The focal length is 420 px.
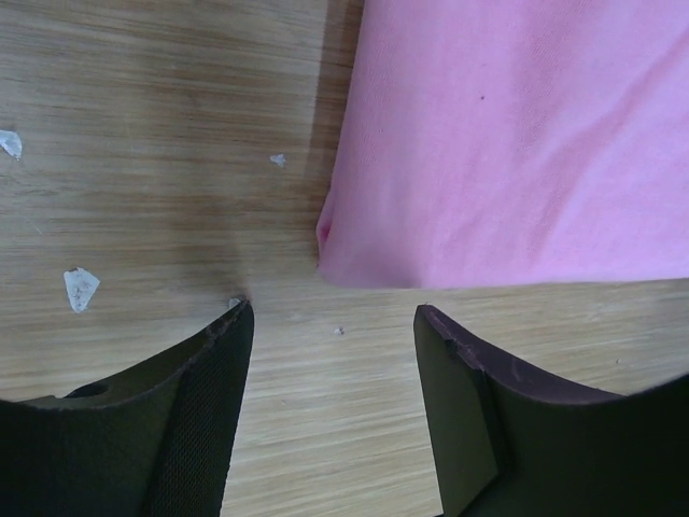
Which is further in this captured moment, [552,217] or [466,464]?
[552,217]

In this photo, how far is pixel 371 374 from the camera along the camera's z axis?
0.637ft

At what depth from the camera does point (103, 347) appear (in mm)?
140

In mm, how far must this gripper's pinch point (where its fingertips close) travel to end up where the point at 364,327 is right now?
31

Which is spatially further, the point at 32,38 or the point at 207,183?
the point at 207,183

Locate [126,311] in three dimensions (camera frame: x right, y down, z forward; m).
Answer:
(-0.071, 0.016, 0.136)

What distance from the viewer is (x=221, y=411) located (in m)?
0.108

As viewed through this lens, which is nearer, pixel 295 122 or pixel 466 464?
pixel 466 464

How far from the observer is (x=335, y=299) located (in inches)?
6.39

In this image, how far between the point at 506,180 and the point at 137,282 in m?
0.124

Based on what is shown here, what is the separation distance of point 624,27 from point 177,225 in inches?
5.82

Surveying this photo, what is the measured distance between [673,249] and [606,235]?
1.60 inches

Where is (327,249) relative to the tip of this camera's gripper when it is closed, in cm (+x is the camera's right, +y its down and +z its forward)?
(-0.3, -2.2, -0.7)

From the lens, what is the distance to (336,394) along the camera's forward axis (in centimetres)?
19.4

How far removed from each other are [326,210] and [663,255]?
15.1 cm

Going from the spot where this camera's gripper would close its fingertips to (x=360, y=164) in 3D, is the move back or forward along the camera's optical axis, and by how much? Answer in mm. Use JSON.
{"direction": "back", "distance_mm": 23}

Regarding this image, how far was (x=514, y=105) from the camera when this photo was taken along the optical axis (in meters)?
0.128

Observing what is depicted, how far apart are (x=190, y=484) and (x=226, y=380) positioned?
0.102 ft

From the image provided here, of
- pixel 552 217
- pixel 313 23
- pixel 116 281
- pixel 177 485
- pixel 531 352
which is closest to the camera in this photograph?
pixel 177 485

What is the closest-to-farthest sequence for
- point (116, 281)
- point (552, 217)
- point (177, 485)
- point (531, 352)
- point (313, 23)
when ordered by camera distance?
point (177, 485) → point (313, 23) → point (116, 281) → point (552, 217) → point (531, 352)

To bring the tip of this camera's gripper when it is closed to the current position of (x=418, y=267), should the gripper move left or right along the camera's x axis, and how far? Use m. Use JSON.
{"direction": "right", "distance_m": 0.029}

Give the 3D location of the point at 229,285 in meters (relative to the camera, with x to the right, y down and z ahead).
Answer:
(-0.039, 0.008, 0.143)

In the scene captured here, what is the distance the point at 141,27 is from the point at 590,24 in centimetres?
12.3

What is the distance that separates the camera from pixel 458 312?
19.1 centimetres

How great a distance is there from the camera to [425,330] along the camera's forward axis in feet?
0.425

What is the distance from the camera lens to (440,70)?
116mm

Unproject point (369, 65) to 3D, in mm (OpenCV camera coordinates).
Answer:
(6, -52, 112)
